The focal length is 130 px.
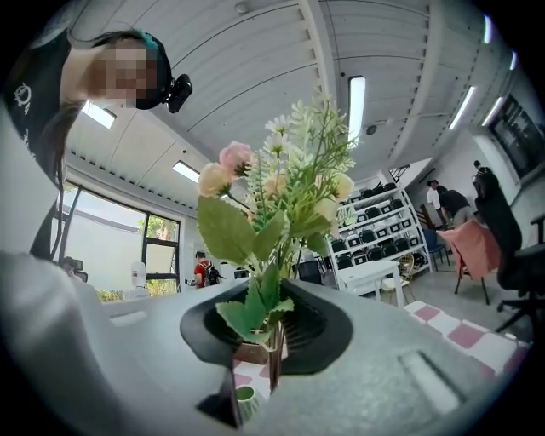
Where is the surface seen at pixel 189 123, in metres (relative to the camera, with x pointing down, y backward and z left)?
(-1.214, -1.332, 1.066)

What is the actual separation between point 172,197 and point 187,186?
635 mm

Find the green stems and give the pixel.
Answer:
[274, 346]

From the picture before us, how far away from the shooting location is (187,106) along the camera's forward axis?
1121 millimetres

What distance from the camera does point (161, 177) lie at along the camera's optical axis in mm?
2030

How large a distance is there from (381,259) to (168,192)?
467.9cm

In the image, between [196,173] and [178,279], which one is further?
[178,279]

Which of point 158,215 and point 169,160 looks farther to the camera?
point 158,215

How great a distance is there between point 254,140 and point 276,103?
668 millimetres

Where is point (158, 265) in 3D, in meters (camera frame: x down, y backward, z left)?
(1.217, -2.409, 2.670)

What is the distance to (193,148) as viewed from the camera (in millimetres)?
1522

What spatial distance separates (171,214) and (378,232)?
4680mm

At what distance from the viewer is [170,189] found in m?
2.421

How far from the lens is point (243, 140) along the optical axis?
181.8 cm

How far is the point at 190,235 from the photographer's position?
319.9cm

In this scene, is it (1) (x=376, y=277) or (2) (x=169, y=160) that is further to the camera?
(2) (x=169, y=160)

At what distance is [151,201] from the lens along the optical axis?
2.287 m

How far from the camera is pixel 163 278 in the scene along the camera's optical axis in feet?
7.807
